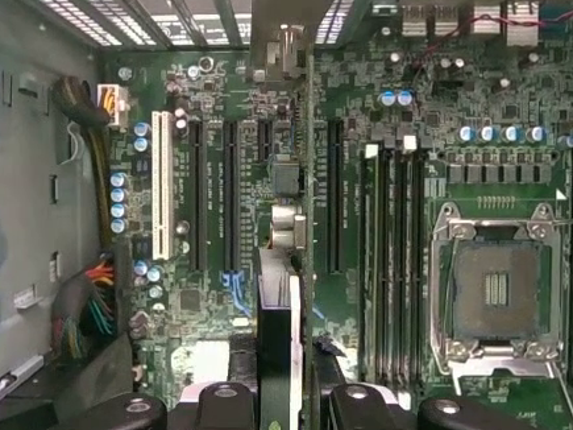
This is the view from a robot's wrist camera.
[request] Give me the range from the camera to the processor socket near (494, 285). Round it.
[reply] about 0.32 m
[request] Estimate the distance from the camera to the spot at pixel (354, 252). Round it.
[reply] about 0.31 m
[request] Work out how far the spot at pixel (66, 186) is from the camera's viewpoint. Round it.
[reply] about 0.27 m
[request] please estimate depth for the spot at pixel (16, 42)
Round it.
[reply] about 0.21 m
